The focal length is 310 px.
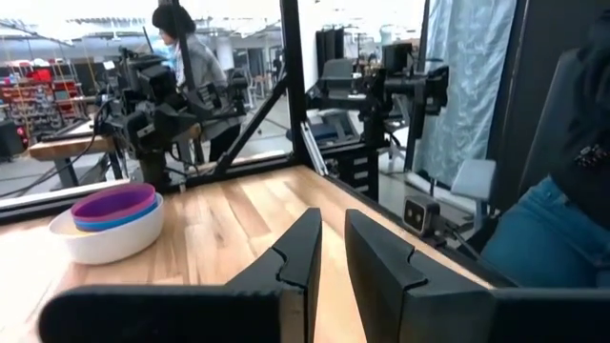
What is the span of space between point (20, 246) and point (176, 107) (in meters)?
0.353

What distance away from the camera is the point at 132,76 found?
1.917ft

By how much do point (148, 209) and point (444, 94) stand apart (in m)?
0.714

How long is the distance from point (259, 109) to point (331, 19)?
410.0cm

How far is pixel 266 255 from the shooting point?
0.071m

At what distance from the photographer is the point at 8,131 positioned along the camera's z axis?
3.960 meters

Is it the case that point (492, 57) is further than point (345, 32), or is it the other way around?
point (345, 32)

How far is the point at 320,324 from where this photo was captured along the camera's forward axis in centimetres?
31.3

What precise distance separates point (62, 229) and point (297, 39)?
1.968 ft

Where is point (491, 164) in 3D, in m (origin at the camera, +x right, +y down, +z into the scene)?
(0.557, -0.032, 0.928)

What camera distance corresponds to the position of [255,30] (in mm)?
3902

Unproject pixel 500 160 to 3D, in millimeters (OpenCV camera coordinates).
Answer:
(1323, -98, 2095)

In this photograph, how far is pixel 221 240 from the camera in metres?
0.488

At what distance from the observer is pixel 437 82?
75.2cm

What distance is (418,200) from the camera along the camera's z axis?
442mm

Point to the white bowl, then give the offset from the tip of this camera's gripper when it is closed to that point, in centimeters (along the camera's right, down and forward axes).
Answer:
(103, 242), offset (-29.3, 7.5, 31.5)

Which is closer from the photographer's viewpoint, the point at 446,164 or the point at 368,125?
the point at 368,125

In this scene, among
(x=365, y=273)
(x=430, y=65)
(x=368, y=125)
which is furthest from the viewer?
(x=368, y=125)
